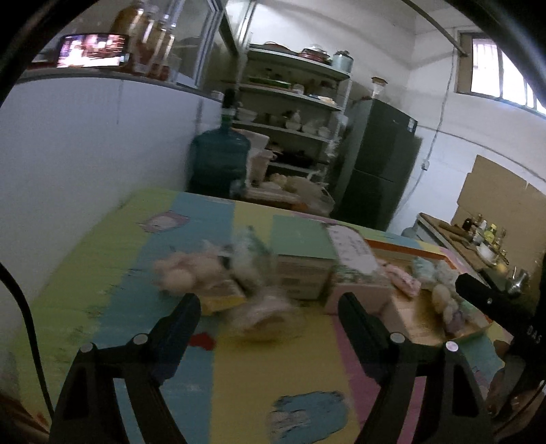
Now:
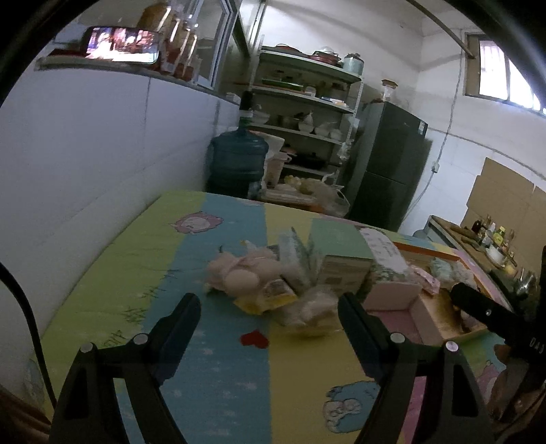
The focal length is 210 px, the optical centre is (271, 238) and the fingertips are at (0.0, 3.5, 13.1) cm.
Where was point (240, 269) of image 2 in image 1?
[178, 269]
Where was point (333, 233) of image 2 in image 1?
[295, 231]
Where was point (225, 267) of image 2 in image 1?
[166, 266]
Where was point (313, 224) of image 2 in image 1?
[274, 222]
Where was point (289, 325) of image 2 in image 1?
[236, 328]
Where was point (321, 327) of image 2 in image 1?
[268, 332]
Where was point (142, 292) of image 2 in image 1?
[104, 290]
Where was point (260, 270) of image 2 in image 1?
[198, 270]
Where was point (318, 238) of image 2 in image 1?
[277, 237]
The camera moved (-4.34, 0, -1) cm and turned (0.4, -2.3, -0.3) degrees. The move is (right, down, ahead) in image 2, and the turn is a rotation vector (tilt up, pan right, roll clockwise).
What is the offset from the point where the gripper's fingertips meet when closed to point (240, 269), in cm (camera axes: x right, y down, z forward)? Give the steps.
In image 1: (178, 269)
Lens distortion: too large to triangulate
Depth by eye ≈ 17.2 cm
Right of the camera = (x − centre x) × depth / focal length = (240 − 271) × 17.2 / 210 = -2.5 cm
Down from the camera = (y − centre y) × depth / focal length = (269 − 238) × 17.2 / 210 = 2.5 cm
From the fingertips = (right, down, depth) − fingertips = (-2.5, 2.5, 17.2) − (0.0, 3.5, 13.1) = (-2.5, -1.0, 4.1) cm
If I closed now, would that point be between the fingertips? no
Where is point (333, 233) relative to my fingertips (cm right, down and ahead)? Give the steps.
In image 1: (295, 231)
Lens distortion: too large to triangulate
Depth by eye ≈ 26.2 cm
Right of the camera ≈ 8.1 cm
Down from the camera ≈ -0.7 cm
From the fingertips = (right, down, depth) − fingertips = (8.1, -0.7, 26.2) − (0.0, 3.5, 13.1) = (8.1, -4.2, 13.1) cm
If I closed now, would that point be between the fingertips? no
